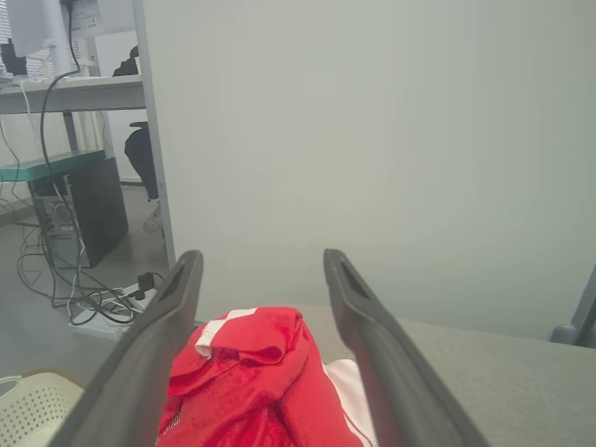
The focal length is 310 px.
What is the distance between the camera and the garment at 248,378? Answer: about 25.7 centimetres
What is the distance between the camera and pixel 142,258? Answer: about 143.0 centimetres
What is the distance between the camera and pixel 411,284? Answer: about 73.5 centimetres
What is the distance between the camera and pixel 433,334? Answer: about 46.3 centimetres
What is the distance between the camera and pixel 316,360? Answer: about 33.2 centimetres
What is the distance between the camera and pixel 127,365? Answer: about 6.2 centimetres
